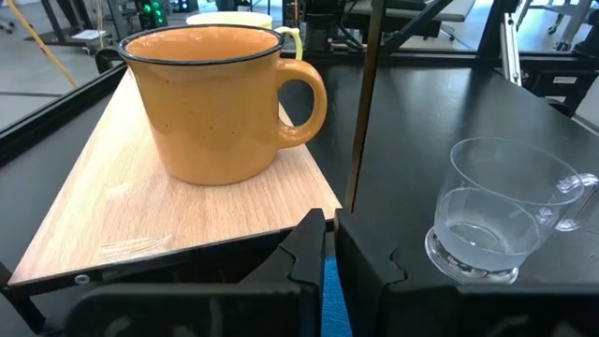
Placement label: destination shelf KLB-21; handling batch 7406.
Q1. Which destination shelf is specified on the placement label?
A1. The destination shelf specified on the label is KLB-21.

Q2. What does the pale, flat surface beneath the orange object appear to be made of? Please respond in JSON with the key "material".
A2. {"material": "wood"}

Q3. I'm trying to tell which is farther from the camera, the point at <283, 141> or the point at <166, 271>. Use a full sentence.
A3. Between the point at <166, 271> and the point at <283, 141>, the one that lies farther from the camera is the point at <283, 141>.

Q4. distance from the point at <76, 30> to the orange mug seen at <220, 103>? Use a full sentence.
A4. The vector from the point at <76, 30> to the orange mug seen at <220, 103> has a length of 172.5 in.

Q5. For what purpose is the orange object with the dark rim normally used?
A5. Drinking hot beverages

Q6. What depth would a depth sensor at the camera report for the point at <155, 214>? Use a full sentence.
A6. The z-distance from the camera to the point at <155, 214> is 8.2 in.

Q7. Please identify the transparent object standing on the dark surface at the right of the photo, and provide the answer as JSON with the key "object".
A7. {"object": "cup"}

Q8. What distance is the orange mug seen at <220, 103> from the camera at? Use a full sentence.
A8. The estimated depth of the orange mug seen at <220, 103> from the camera is 7.6 in.

